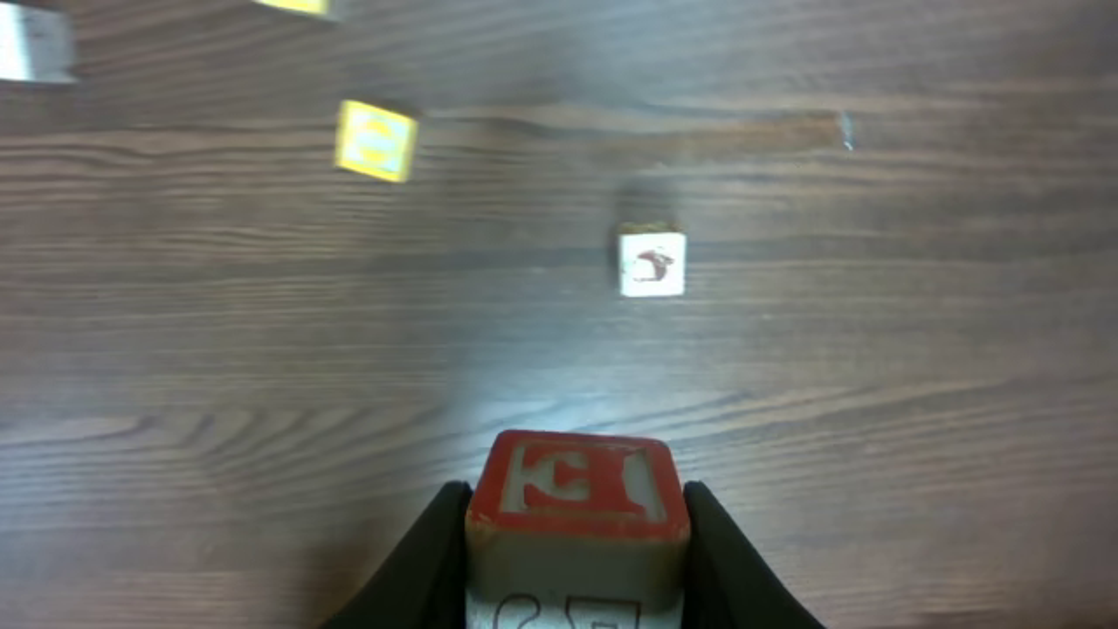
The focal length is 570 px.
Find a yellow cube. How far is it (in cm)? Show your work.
Location: (374, 130)
Edge pixels: (339, 132), (411, 151)
Apparent span = √((411 - 339)² + (151 - 132)²) = 74 px
True span ≈ 3.3 cm
Depth = focal length · true span / apparent span = 570 · 3.3 / 74 = 25.4 cm
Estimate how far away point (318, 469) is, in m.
0.351
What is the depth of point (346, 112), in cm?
24.9
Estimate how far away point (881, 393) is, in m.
0.334
